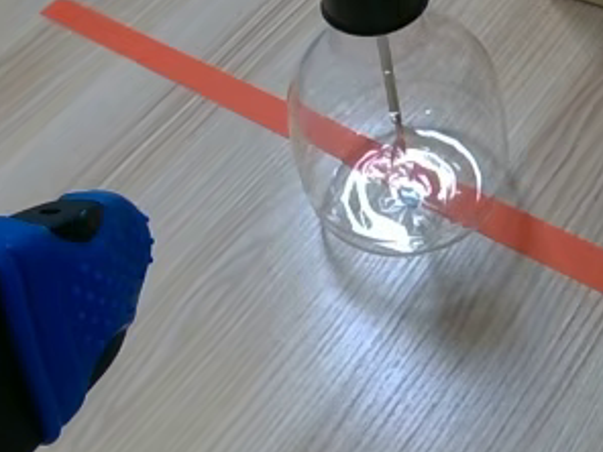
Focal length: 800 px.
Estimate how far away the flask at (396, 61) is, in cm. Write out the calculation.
Actual size ≈ 7.7 cm
Opposite edges: (295, 80), (481, 46)
Size in pixels = √((481 - 295)² + (80 - 46)²) = 189 px
Depth = focal length · actual size / size in pixels = 800 · 7.7 / 189 = 32.6 cm
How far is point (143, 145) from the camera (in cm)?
43.0
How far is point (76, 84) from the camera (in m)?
0.468
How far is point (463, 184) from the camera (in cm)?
34.5
